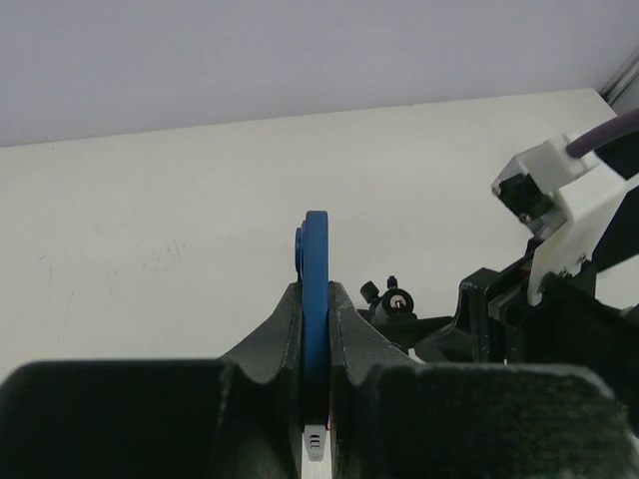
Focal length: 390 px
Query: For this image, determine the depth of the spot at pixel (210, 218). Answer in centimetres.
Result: Relative to the camera, the spot at pixel (210, 218) sits at a depth of 55.2 cm.
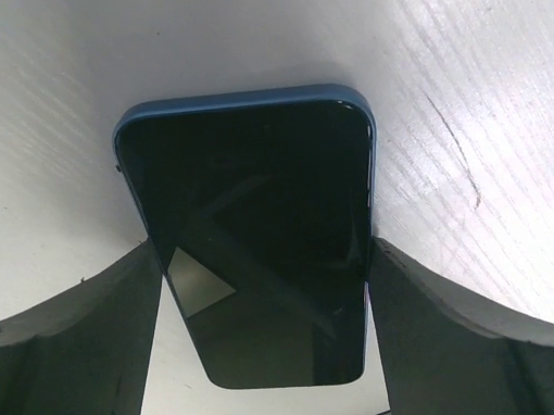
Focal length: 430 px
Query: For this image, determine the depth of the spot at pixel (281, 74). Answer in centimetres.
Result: Relative to the camera, the spot at pixel (281, 74) sits at a depth of 11.0 cm.
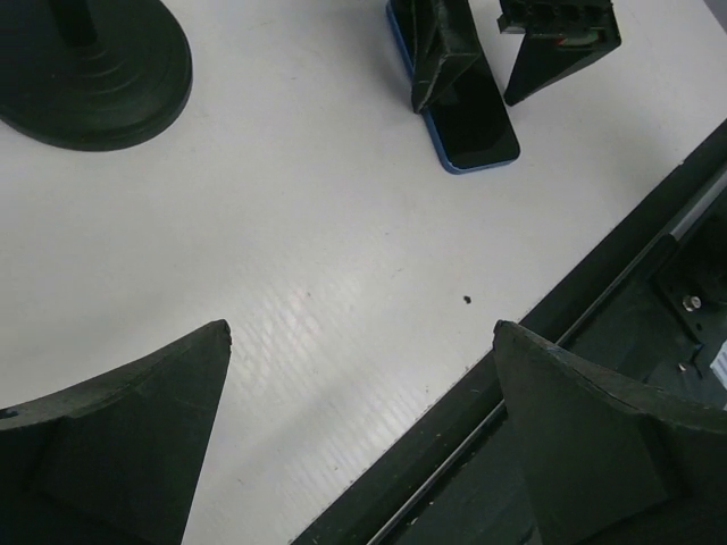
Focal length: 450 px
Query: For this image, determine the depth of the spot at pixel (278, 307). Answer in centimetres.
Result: Relative to the camera, the spot at pixel (278, 307) sits at a depth of 25.8 cm.
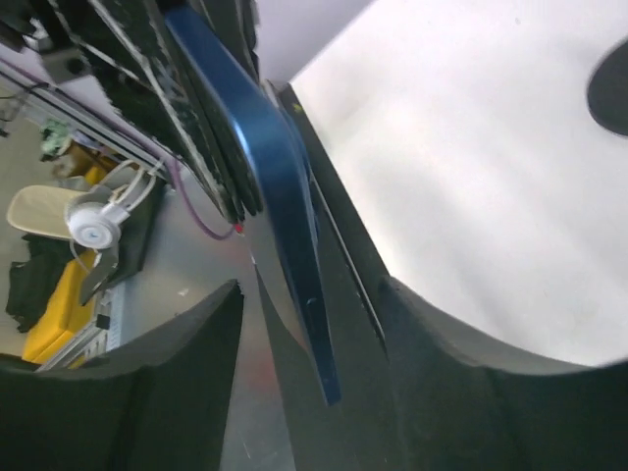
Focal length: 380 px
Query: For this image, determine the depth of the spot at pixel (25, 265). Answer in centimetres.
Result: Relative to the camera, the spot at pixel (25, 265) sits at a depth of 269.2 cm.
